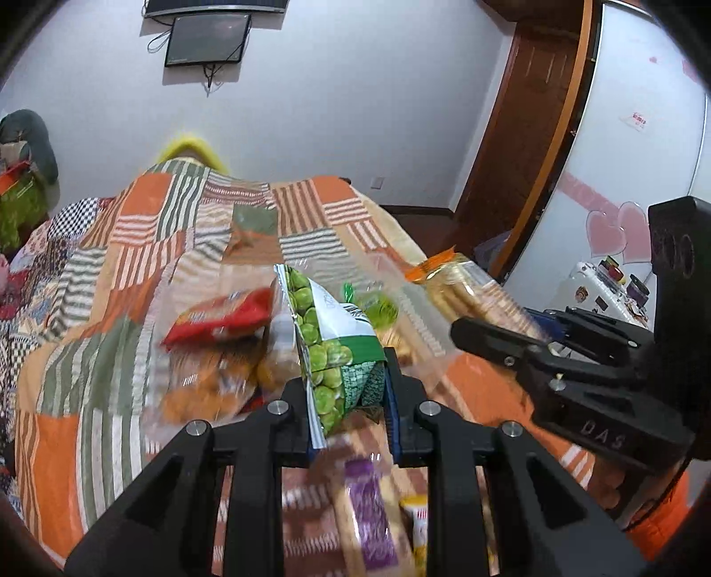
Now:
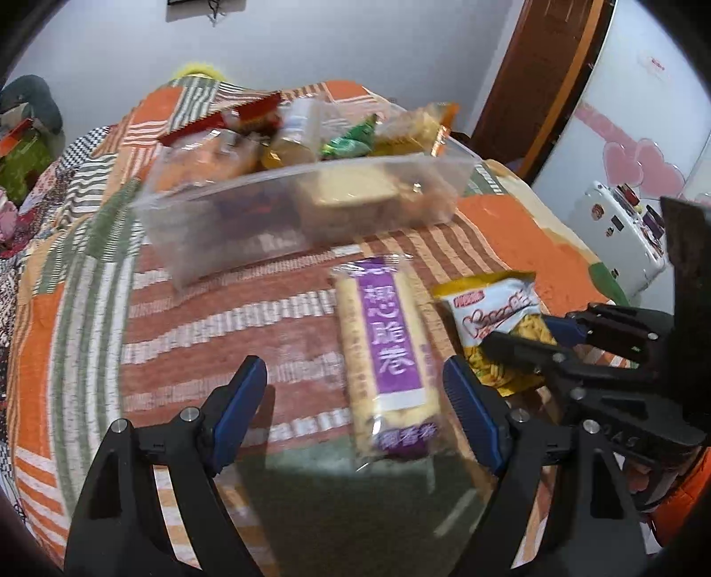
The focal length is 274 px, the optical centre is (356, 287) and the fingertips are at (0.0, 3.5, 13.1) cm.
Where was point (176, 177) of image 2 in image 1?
[181, 409]
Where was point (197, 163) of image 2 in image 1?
[200, 402]
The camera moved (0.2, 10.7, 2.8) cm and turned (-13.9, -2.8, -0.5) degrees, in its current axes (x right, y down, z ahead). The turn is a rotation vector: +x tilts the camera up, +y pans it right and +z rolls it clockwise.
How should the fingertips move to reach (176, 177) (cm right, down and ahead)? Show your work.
Match in image 1: (181, 409)
Lens distortion: too large to triangulate
Depth by eye ≈ 12.5 cm
Right of the camera ≈ -10.5 cm
Down from the camera ≈ -6.4 cm
Offset = (right, down, depth) - fingertips = (-10.5, -6.4, 12.5) - (0.0, 3.5, 13.1) = (-10.5, -9.9, -0.6) cm
Between the fingers? no
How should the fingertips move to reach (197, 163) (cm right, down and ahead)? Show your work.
Match in image 1: (200, 402)
Lens distortion: too large to triangulate
Depth by eye ≈ 12.8 cm
Right of the camera ≈ -9.2 cm
Down from the camera ≈ -7.2 cm
Offset = (right, down, depth) - fingertips = (-9.2, -7.2, 12.8) - (0.0, 3.5, 13.1) = (-9.2, -10.7, -0.3) cm
Between the fingers? no
